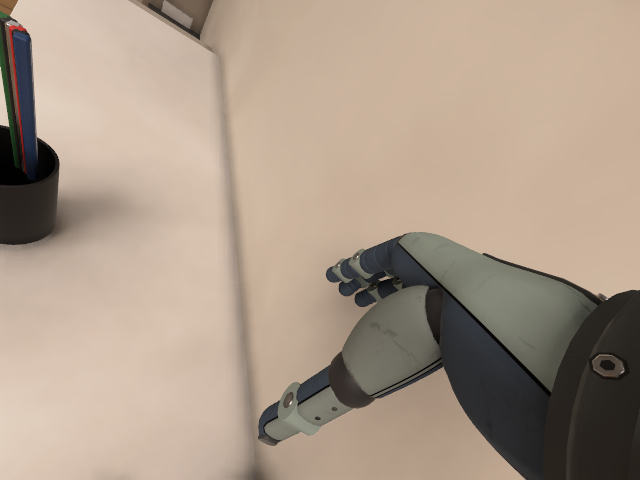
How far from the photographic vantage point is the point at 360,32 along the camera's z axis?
339 mm

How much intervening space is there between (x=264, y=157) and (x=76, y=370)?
411 millimetres

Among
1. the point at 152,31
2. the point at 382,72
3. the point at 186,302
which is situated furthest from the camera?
the point at 152,31

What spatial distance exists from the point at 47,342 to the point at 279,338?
275mm

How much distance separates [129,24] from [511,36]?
826mm

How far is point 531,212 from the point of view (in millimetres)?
182

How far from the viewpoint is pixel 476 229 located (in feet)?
0.677

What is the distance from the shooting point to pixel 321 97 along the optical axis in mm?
383

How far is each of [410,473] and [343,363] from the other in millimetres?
216

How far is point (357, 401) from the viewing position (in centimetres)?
8.3

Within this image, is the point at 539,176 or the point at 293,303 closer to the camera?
the point at 539,176

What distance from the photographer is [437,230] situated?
229mm

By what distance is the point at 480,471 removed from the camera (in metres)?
0.183

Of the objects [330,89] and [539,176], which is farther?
[330,89]

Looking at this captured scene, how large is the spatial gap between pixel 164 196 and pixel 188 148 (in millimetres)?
150

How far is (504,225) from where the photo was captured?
0.193m

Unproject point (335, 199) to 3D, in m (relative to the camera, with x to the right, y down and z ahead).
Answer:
(0.020, -0.053, 0.331)

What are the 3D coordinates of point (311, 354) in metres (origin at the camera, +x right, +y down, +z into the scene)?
(-0.011, 0.147, 0.325)

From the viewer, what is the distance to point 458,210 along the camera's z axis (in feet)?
0.717

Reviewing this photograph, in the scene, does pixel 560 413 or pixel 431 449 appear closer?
pixel 560 413

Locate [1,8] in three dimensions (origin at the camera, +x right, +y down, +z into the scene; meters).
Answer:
(-1.682, -1.223, 1.342)

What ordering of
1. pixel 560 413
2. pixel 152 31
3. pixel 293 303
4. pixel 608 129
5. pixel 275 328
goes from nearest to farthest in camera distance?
pixel 560 413 → pixel 608 129 → pixel 293 303 → pixel 275 328 → pixel 152 31

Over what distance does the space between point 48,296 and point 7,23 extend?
29.0 cm
